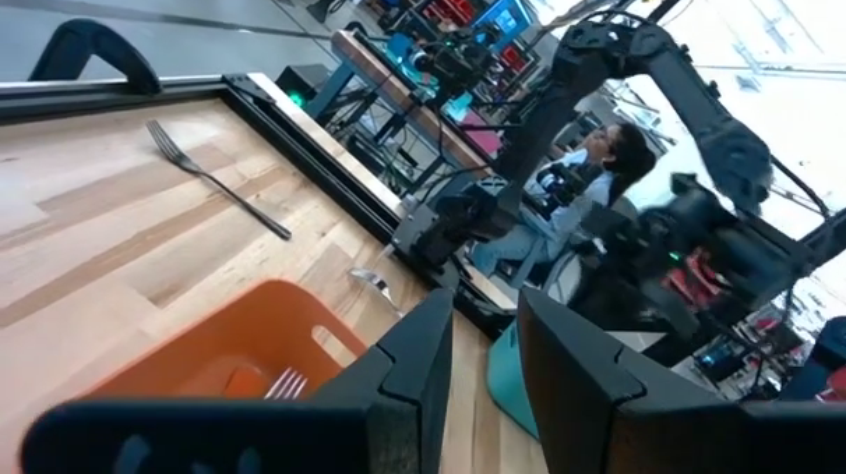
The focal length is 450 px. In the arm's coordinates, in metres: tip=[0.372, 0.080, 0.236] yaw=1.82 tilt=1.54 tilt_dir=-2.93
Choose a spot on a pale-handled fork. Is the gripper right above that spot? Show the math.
Pale-handled fork: pixel (286, 388)
Spot straight below the gripper: below the image
Offset right in the image ≈ 0.020 m
Offset up in the image ≈ 0.171 m
Image right, in the arm's axes = (cos(yaw), sin(yaw)) = (cos(1.82), sin(1.82)) = (-0.247, 0.969)
Image up, in the arm's axes = (-sin(yaw), cos(yaw)) = (-0.969, -0.247)
Move = offset right · image right + offset up · image up = 0.020 · (-0.247, 0.969) + 0.171 · (-0.969, -0.247) = (-0.171, -0.023) m
Target = tip + move = (0.372, 0.080) + (-0.171, -0.023) = (0.201, 0.057) m
Length of the move = √((-0.171)² + (-0.023)²) = 0.173 m
Lined up (within 0.02 m)? 0.173 ≥ 0.02, so no
